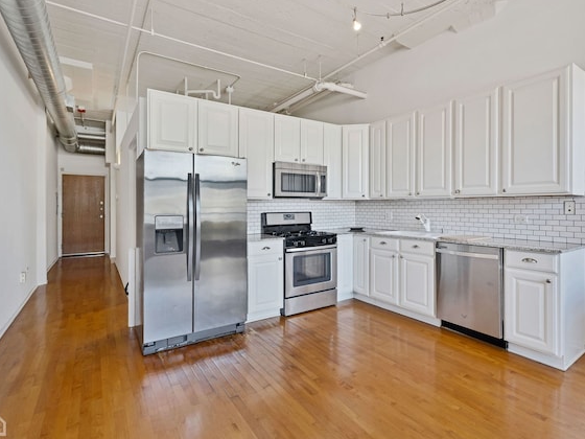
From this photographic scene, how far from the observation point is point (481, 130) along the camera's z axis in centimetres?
315

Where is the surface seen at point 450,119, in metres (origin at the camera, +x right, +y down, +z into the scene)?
(1.71, -1.07, 3.41)

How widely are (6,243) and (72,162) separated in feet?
18.9

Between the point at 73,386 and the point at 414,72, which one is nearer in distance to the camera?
the point at 73,386

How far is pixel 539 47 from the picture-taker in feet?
9.67

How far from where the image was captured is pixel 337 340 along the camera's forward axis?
314cm

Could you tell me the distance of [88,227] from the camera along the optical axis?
8.71 meters

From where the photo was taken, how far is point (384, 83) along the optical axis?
452 cm

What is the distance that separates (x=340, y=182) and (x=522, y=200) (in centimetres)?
224

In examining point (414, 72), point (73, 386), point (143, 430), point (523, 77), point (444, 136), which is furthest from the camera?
point (414, 72)

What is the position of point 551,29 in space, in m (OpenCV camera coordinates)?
(2.37, -1.74, 2.86)

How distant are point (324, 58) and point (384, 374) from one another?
155 inches

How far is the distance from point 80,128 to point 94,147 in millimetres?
526

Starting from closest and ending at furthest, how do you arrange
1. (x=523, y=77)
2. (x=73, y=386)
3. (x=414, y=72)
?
(x=73, y=386)
(x=523, y=77)
(x=414, y=72)

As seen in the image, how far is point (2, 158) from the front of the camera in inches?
141

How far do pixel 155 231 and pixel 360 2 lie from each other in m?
2.96

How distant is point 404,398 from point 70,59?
5.51 metres

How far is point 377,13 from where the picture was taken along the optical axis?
3.35 meters

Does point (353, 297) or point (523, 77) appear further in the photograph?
point (353, 297)

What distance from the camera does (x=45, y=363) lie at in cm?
279

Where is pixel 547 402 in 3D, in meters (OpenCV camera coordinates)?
(1.67, 1.20, 2.04)

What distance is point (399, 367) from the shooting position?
2.58m
